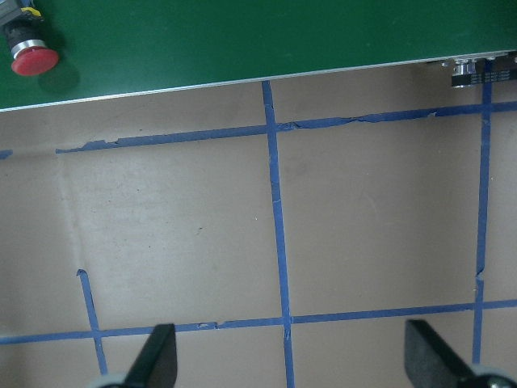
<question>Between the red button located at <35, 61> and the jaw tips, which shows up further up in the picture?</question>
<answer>The red button located at <35, 61> is further up in the picture.</answer>
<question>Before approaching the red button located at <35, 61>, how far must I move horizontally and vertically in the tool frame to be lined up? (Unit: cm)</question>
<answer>It's 21 centimetres to the left and 15 centimetres up in the gripper's frame.</answer>
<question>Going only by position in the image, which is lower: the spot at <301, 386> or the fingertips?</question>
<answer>In the image, the spot at <301, 386> appears lower than the fingertips.</answer>
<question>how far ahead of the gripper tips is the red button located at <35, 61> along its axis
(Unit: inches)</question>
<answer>Roughly 7 inches ahead of the tips.</answer>
